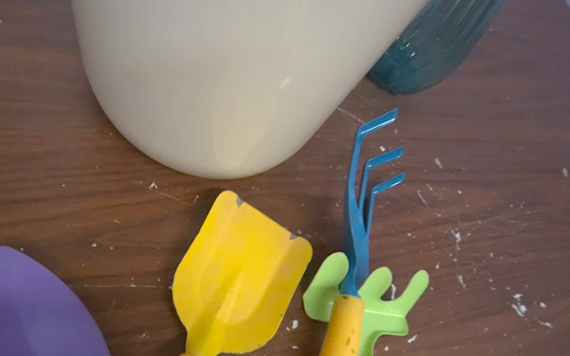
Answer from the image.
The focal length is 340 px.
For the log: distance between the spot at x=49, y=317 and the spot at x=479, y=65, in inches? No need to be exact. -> 19 in
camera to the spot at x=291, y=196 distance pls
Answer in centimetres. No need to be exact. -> 26 cm
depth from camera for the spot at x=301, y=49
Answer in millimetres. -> 147 mm
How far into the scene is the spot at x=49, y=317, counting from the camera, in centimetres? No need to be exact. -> 15 cm
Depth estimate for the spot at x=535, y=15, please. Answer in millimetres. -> 582 mm
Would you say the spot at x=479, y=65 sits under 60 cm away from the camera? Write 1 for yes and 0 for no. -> 1
